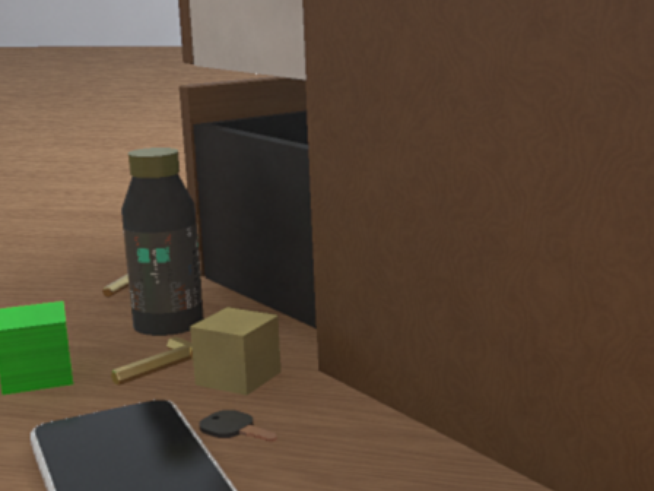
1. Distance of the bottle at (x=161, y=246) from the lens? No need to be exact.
Around 23 in
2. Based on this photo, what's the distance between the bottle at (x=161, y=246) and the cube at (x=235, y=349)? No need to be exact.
Around 4 in
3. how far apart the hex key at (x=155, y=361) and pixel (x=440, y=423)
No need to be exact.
Around 7 in
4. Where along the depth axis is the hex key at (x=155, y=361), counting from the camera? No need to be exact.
Around 22 in
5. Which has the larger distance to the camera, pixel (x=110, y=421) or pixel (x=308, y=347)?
Pixel (x=308, y=347)
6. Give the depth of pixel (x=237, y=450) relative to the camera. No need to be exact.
Around 18 in
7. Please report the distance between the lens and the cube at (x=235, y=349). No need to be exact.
Around 20 in
